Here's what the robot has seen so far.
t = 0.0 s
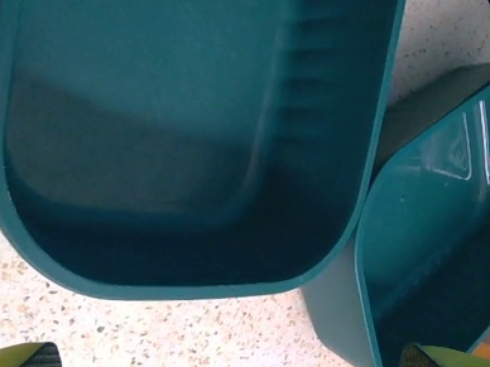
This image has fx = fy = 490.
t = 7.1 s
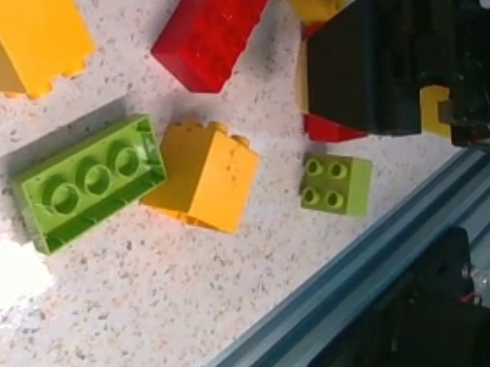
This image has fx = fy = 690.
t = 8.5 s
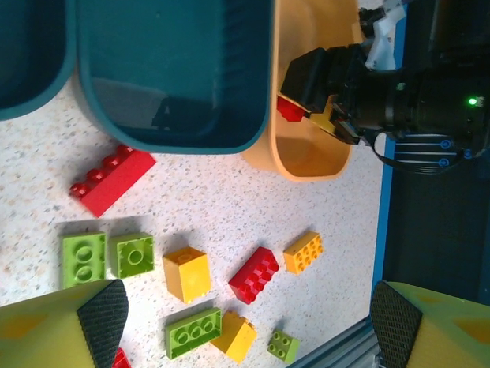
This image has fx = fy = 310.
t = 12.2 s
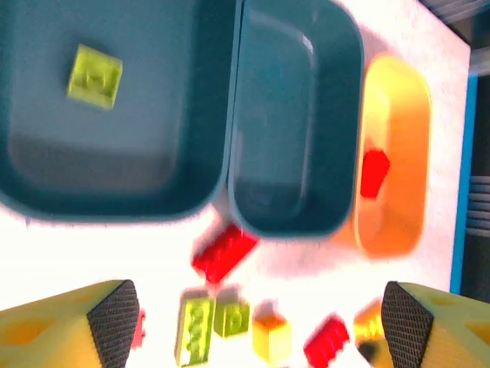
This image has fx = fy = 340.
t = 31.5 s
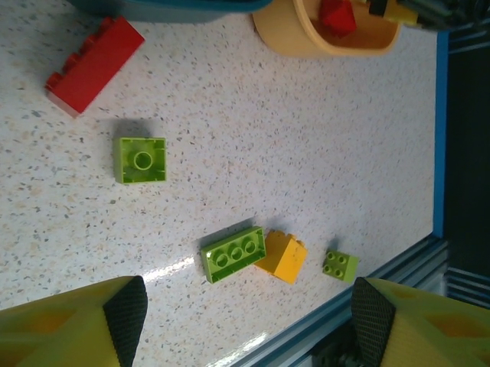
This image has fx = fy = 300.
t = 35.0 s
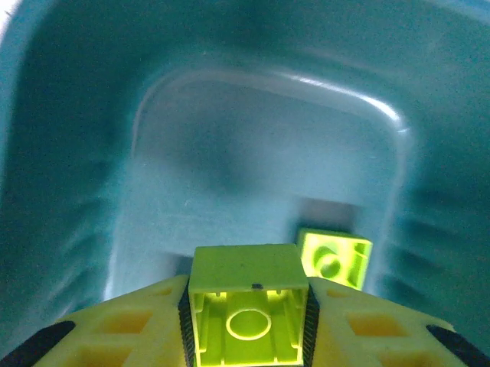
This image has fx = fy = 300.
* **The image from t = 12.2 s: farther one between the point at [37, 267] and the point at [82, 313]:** point at [37, 267]
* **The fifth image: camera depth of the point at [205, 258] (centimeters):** 25.6
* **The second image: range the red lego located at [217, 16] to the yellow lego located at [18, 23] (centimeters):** 10.5
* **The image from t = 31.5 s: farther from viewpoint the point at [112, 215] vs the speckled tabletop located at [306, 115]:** speckled tabletop located at [306, 115]
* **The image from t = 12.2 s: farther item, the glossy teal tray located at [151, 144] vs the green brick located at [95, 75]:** glossy teal tray
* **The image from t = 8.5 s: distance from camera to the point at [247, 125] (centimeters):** 29.2
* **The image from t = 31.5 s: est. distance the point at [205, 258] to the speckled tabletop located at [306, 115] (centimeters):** 18.8
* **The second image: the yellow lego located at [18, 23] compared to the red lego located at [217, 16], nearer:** yellow lego
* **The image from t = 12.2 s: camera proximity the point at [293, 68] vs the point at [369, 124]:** point at [293, 68]
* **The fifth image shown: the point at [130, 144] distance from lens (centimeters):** 20.5
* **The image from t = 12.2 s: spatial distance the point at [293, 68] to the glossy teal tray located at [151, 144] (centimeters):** 19.2
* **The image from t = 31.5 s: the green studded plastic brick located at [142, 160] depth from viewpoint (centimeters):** 20.9
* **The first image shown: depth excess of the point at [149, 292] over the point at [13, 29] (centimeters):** 3.9
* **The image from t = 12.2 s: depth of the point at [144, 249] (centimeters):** 30.5
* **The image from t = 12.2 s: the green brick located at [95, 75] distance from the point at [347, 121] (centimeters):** 25.8
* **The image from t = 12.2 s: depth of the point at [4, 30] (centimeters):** 22.7
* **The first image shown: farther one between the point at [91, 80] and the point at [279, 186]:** point at [279, 186]
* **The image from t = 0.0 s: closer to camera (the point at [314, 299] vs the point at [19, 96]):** point at [19, 96]
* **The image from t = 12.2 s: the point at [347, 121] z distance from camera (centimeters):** 37.6
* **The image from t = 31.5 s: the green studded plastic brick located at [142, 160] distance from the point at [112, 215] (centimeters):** 4.9
